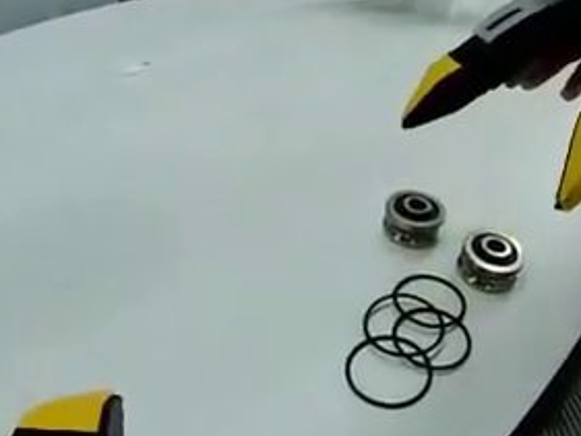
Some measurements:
If I'm looking through this camera, how far away is the spot at pixel x=383, y=244? Measure in millimetres. Roughly is fine. Answer in JSON. -> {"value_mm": 283}
How far is the spot at pixel x=451, y=401 from me, looking through this camera? Measure in millimetres. Roughly is fine. Answer in JSON. -> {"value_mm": 192}
Depth estimate for the spot at pixel x=87, y=87, please. Measure in millimetres. Roughly is fine. Answer in JSON. -> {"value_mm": 514}
